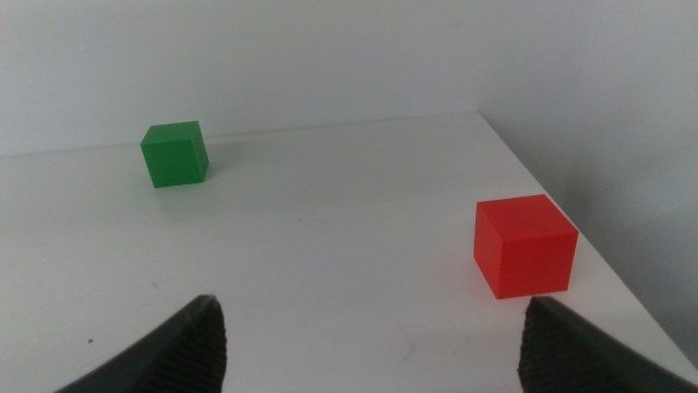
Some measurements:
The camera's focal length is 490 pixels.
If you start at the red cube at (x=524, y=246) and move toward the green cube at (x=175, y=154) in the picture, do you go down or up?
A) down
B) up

B

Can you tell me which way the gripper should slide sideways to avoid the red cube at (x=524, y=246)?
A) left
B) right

A

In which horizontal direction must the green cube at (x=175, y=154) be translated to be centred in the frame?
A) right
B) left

A

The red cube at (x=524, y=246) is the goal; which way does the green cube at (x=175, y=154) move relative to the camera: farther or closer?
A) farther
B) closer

B

